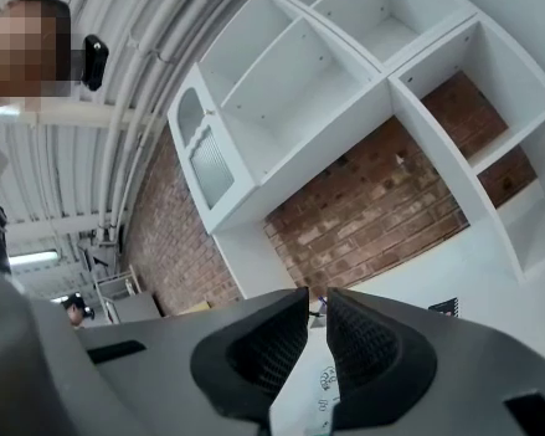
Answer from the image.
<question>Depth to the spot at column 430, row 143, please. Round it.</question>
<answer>about 31 cm</answer>
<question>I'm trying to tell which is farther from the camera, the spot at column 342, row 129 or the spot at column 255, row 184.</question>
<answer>the spot at column 255, row 184</answer>
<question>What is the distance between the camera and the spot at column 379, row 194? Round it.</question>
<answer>about 60 cm</answer>
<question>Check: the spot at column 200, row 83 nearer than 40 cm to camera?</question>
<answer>no</answer>
